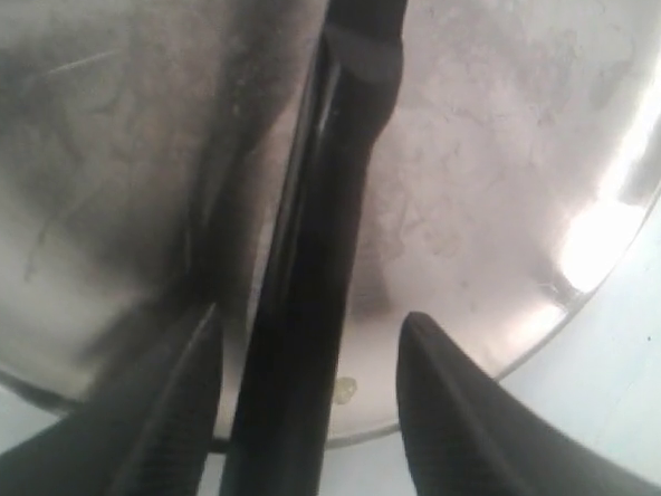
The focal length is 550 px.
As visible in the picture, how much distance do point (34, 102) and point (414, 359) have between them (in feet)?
0.283

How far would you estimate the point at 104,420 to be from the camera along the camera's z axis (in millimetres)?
73

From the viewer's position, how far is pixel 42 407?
4.16 inches

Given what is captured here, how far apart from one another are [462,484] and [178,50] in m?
0.092

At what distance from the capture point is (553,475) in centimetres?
6.7

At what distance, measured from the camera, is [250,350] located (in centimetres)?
12.1

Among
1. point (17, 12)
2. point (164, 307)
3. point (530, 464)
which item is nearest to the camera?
point (530, 464)

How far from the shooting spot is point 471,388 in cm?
9.0

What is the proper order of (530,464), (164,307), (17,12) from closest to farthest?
(530,464) < (17,12) < (164,307)

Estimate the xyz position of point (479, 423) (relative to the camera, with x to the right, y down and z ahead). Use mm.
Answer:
(22, 26, 83)

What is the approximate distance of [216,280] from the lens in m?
0.119

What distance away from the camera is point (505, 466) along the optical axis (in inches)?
2.91

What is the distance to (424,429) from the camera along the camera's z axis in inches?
4.21

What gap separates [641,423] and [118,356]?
200 mm

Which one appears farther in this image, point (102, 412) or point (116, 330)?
point (116, 330)

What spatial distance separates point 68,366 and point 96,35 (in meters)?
0.063

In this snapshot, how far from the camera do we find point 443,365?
0.098 meters

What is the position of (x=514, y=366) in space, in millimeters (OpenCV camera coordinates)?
(57, 37, 175)

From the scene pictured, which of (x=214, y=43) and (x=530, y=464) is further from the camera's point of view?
(x=214, y=43)

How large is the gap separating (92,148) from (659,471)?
0.810ft

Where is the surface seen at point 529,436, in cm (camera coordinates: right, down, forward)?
(2.7, 2.5, 7.6)

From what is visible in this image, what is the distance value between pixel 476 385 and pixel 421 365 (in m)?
0.020

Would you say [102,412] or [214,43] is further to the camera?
[214,43]
